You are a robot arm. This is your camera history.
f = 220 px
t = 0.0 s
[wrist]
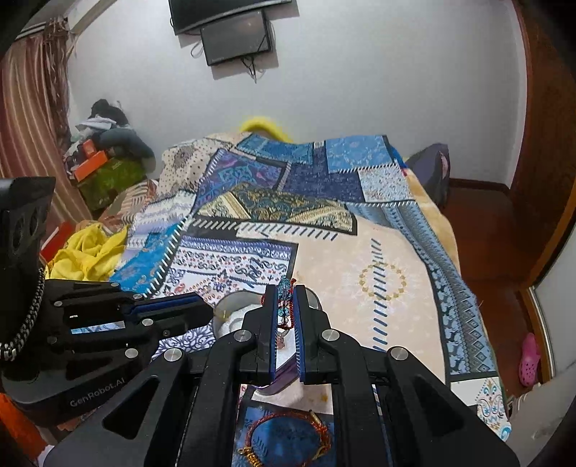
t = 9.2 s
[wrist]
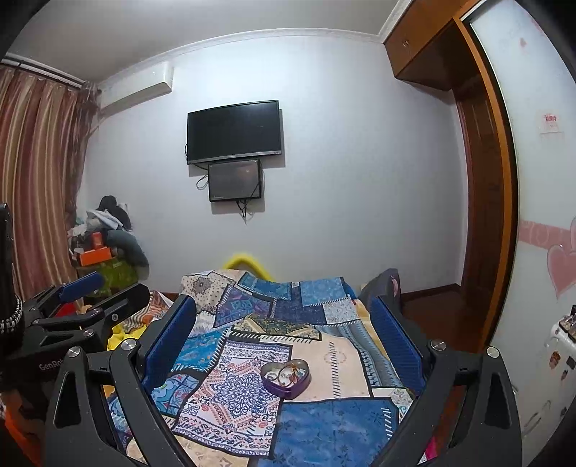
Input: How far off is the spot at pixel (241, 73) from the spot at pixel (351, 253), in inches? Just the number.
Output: 68.7
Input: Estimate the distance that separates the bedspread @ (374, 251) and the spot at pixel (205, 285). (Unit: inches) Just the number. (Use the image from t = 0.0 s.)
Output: 8.3
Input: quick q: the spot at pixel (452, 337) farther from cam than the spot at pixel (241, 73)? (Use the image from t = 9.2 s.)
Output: No.
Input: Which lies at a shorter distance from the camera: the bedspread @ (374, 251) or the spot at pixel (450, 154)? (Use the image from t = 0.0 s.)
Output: bedspread @ (374, 251)
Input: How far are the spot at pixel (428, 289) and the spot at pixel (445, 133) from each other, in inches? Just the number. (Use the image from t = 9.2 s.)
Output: 58.8
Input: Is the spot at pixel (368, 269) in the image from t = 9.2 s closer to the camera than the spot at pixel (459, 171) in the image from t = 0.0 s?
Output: No.
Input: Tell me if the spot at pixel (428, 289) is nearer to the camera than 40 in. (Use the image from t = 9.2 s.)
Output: No.
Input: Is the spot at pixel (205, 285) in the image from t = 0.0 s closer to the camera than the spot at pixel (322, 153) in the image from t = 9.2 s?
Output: Yes.
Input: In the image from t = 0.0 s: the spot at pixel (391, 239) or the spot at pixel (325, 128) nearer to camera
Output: spot at pixel (391, 239)
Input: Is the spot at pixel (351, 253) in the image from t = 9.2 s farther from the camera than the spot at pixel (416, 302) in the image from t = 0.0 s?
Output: Yes.
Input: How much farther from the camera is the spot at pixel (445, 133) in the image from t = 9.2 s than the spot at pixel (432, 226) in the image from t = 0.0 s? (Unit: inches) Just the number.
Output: 43.6
